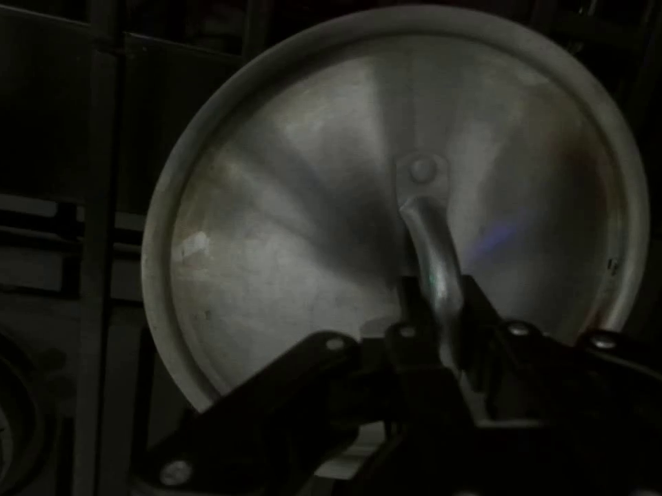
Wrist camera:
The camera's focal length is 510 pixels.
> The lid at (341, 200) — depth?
0.179 m
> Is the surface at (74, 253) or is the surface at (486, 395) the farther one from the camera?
the surface at (74, 253)
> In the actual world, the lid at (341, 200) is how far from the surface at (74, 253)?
0.127 m
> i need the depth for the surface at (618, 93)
0.218 m
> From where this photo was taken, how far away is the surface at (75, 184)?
0.223 m
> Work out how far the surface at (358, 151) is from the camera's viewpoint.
0.175 m
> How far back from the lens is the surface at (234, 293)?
0.190 m
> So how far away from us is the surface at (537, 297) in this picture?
0.196 m
